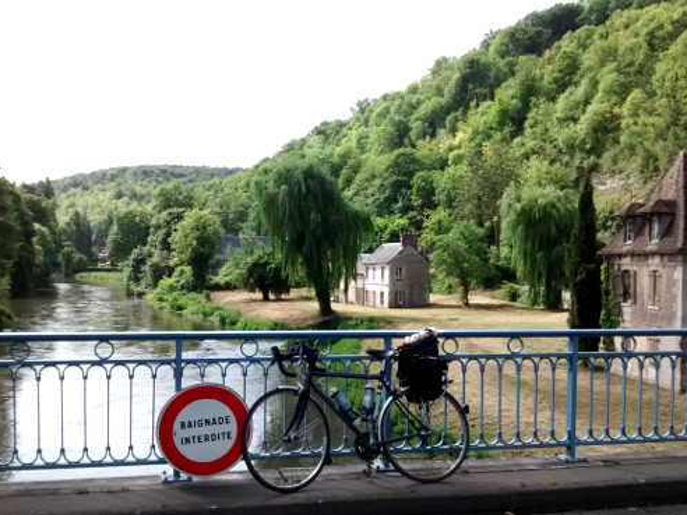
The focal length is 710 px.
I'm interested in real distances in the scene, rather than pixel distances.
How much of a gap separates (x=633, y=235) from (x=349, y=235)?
58.5 ft

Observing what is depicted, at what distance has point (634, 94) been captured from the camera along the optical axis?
7958cm

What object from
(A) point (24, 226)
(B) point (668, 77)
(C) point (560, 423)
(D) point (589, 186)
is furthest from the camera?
(B) point (668, 77)

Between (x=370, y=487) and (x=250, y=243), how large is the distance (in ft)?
192

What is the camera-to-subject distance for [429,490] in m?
5.23

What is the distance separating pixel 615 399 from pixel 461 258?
32230 mm

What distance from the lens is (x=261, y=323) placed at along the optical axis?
41750 millimetres

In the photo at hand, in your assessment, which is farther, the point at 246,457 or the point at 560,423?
the point at 560,423

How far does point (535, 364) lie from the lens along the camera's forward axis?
6.45 metres

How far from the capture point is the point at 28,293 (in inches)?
2446

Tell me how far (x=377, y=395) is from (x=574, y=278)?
78.7 ft

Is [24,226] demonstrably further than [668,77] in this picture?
No

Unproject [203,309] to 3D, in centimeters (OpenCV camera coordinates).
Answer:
(-1014, 373, 5105)

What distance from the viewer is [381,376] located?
18.3 feet

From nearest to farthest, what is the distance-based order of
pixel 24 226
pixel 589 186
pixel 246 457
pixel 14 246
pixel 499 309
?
pixel 246 457, pixel 589 186, pixel 14 246, pixel 499 309, pixel 24 226

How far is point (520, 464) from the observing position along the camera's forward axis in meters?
5.93

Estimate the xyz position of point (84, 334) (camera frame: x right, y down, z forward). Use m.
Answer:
(-1.97, 0.58, 5.35)

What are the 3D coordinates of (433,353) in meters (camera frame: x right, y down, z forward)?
(0.69, 0.74, 5.44)

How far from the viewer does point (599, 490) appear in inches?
213

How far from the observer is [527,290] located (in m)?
53.5

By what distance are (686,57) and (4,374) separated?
246 ft

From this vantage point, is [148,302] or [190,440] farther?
[148,302]

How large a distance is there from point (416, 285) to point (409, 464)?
154 feet
